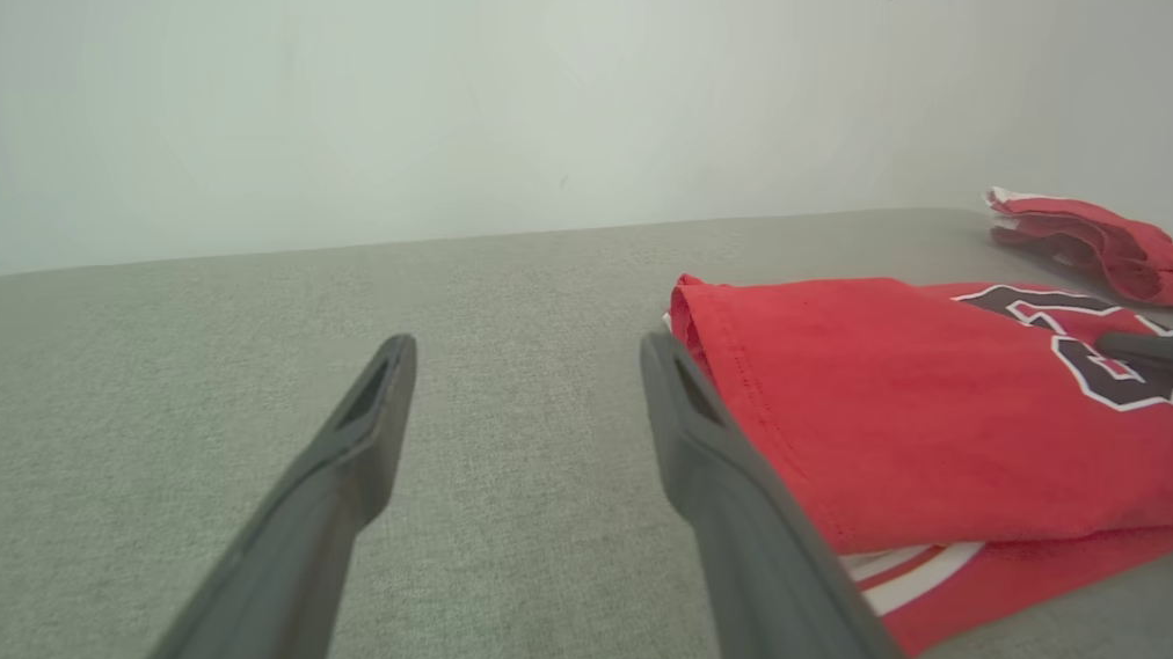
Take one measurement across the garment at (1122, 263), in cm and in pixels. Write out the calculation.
Physical size ≈ 5.1 cm
Edge pixels: (1114, 289), (1138, 221)
Size in the image = √((1138 − 1114)² + (289 − 221)²) = 72 px
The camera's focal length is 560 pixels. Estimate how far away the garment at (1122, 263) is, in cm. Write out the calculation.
Depth = focal length × physical size ÷ size in the image = 560 × 5.1 ÷ 72 = 39.7 cm
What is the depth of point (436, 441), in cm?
24.8
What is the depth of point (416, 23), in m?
0.527
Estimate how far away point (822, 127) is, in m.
0.677
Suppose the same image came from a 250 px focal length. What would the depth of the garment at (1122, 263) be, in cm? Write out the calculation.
Depth = focal length × physical size ÷ size in the image = 250 × 5.1 ÷ 72 = 17.7 cm
